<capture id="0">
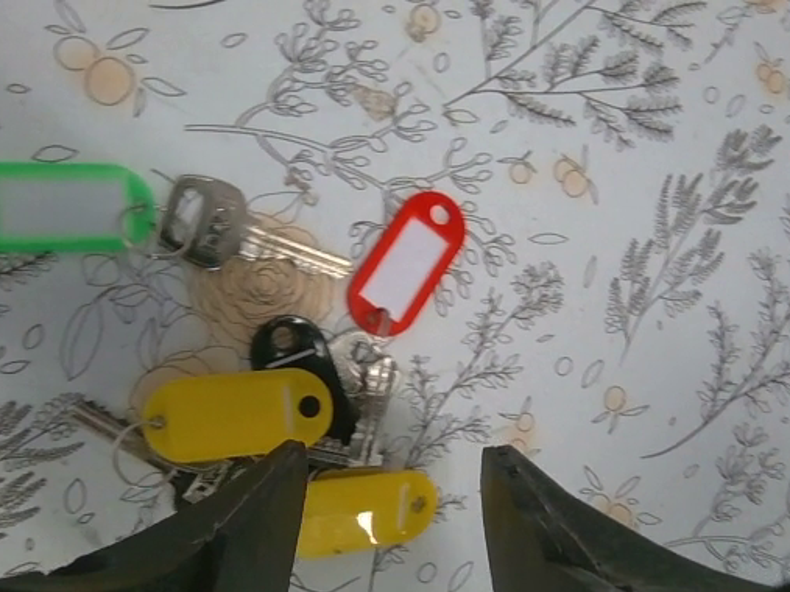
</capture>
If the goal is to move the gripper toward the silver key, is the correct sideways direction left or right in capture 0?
Left.
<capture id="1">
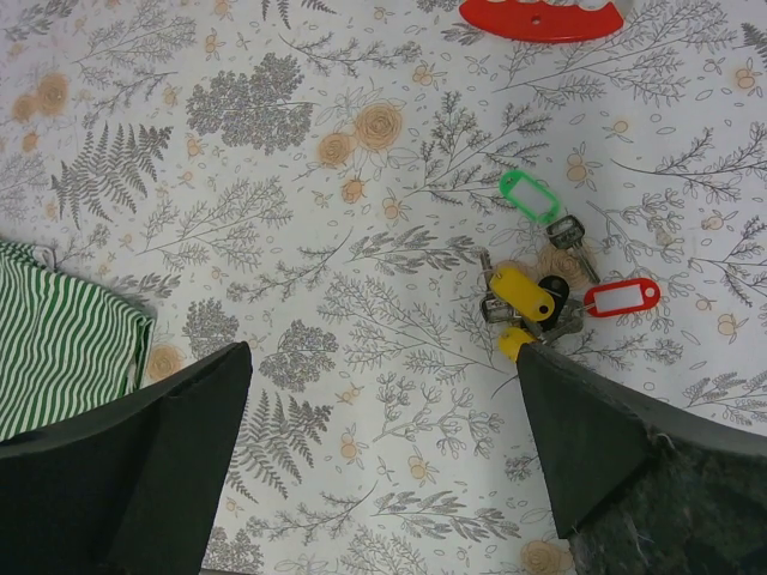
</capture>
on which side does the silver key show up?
Right.
